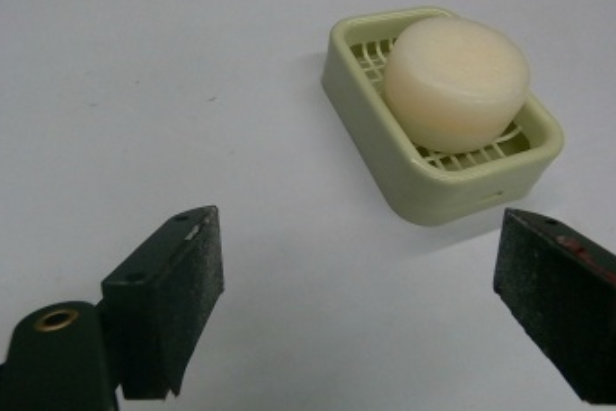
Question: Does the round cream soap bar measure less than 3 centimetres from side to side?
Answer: nope

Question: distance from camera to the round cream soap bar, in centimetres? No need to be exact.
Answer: 17

